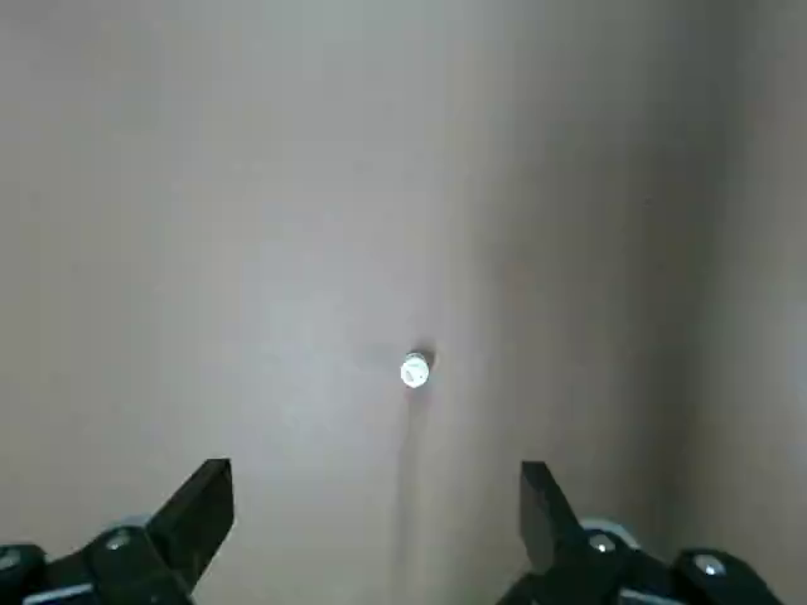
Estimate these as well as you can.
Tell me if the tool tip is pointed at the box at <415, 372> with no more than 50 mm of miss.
Nope
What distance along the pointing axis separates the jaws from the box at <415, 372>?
42 cm or so.
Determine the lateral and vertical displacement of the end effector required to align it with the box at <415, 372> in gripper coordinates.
It's 1 cm right and 8 cm down in the gripper's frame.
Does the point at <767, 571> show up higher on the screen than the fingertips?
Nope.
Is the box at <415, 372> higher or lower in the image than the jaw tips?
The box at <415, 372> is higher in the image.
